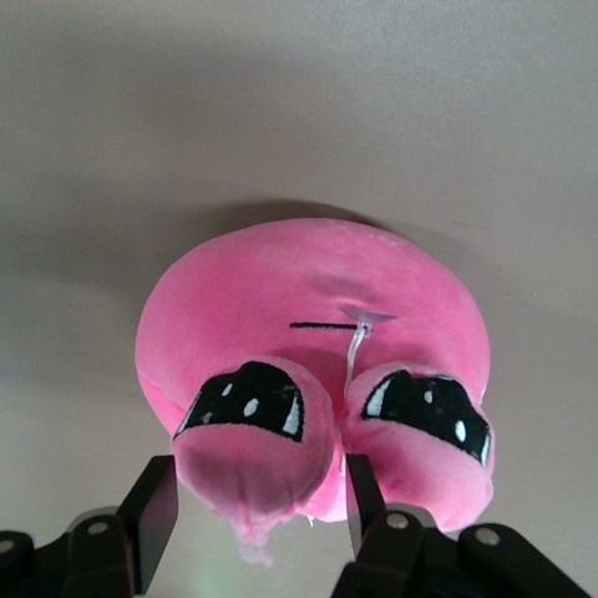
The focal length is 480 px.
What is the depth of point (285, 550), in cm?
45.6
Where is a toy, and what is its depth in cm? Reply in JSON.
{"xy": [302, 341], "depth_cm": 19.4}
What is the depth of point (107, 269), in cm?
31.5
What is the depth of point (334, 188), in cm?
28.7
